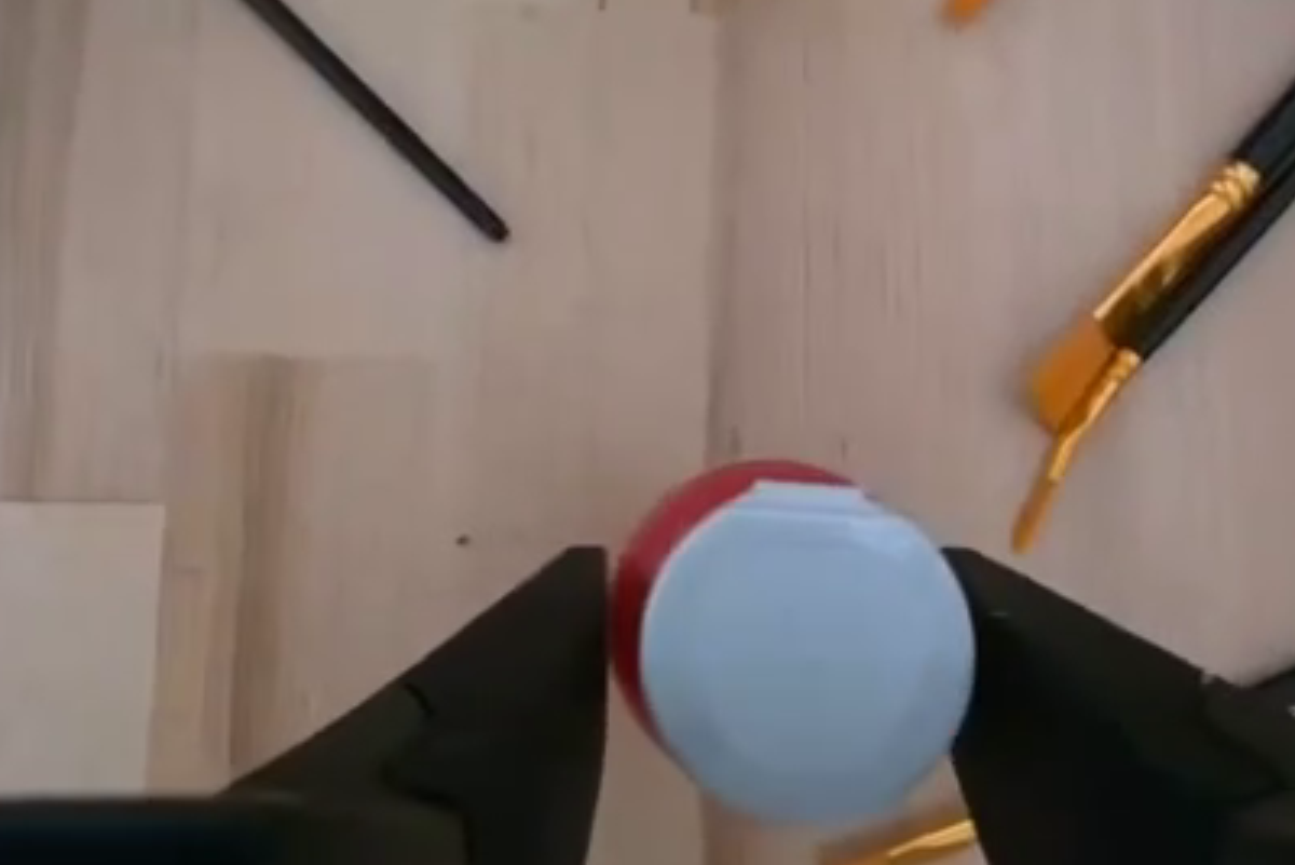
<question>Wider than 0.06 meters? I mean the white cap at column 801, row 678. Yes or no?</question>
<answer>no</answer>
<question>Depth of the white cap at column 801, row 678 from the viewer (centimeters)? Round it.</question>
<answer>8 centimeters</answer>
